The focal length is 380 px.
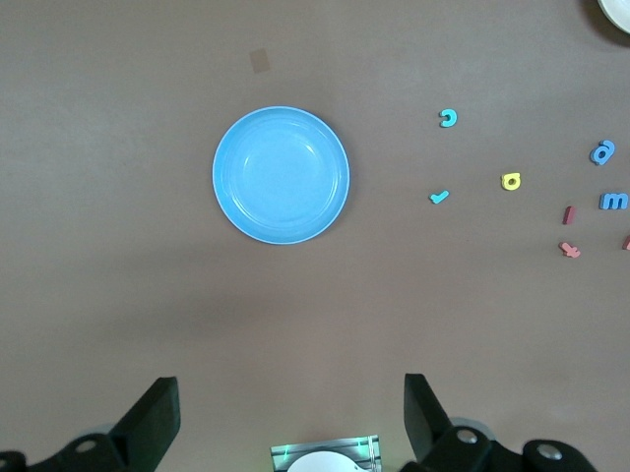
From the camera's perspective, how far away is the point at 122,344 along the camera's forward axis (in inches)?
24.98

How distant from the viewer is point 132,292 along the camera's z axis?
2.013ft

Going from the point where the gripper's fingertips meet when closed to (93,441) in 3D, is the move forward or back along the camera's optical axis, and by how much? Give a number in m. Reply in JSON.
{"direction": "back", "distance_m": 0.060}

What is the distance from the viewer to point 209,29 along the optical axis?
0.53m

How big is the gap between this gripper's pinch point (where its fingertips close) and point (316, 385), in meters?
0.52

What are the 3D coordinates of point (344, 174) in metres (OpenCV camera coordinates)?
(0.038, -0.096, 0.555)

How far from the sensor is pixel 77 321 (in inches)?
24.62

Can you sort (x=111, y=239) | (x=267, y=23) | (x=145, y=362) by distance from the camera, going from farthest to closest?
(x=145, y=362)
(x=111, y=239)
(x=267, y=23)

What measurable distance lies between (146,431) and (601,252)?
695 millimetres

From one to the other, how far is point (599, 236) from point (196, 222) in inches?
24.79

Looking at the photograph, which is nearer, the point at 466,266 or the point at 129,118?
the point at 129,118

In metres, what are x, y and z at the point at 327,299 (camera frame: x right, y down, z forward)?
(0.015, 0.095, 0.616)

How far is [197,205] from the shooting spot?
58.3 centimetres

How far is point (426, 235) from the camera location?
0.59 m

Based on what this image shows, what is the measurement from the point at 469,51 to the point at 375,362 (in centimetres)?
49.8

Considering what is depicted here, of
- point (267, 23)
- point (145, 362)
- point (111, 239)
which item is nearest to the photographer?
point (267, 23)

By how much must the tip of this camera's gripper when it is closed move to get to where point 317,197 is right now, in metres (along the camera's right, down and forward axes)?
(0.009, -0.127, 0.411)

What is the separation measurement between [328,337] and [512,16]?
0.55 m

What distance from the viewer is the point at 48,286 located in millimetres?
612

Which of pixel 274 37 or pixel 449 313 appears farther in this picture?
pixel 449 313

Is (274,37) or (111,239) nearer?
(274,37)

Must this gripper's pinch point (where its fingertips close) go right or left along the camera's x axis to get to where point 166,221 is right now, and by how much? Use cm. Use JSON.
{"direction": "left", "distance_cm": 22.3}

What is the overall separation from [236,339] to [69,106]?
0.43 m

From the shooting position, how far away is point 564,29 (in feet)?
1.73

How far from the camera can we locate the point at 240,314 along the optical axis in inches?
24.47

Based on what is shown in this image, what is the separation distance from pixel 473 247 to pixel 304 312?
0.943 feet

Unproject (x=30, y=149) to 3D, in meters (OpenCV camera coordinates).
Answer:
(-0.430, -0.135, 0.564)
